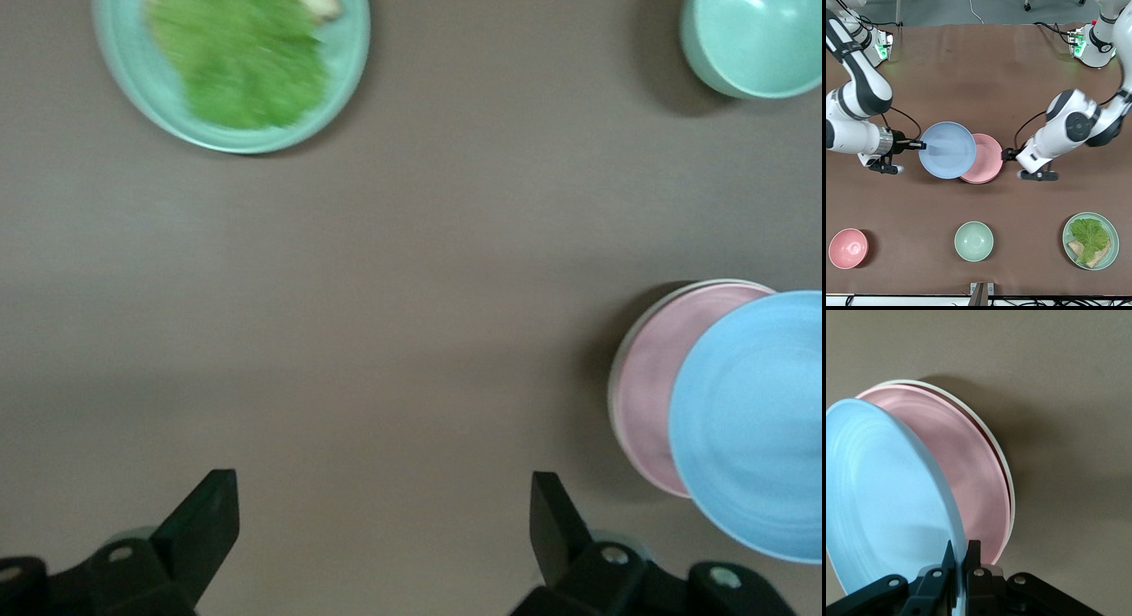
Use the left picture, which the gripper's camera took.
[INFO] the pink plate at <649, 398> sideways distance from gripper: right by 22.1 cm
[INFO] the pink plate at <649, 398> forward distance from tips along the tool axis: 28.0 cm
